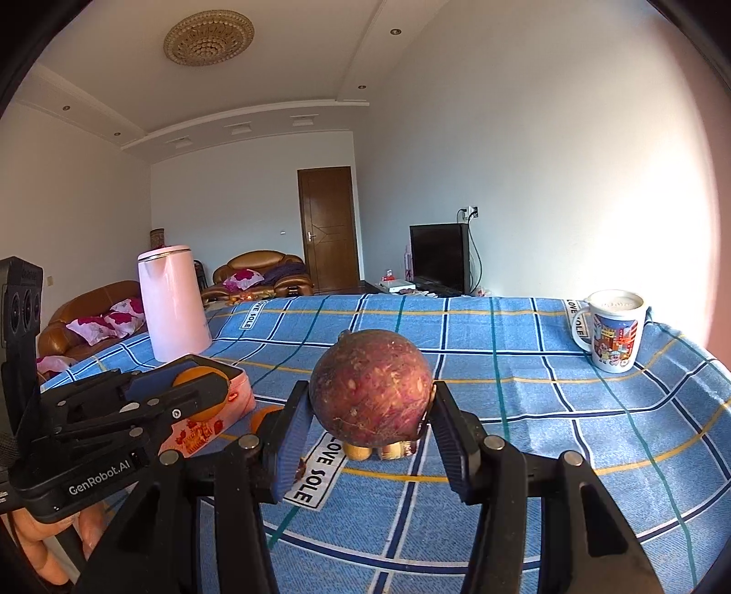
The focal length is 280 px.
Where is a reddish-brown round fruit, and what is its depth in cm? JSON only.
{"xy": [371, 382], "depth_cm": 9.4}
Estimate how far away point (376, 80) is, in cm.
243.0
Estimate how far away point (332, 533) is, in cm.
14.8
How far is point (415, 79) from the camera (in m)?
1.818
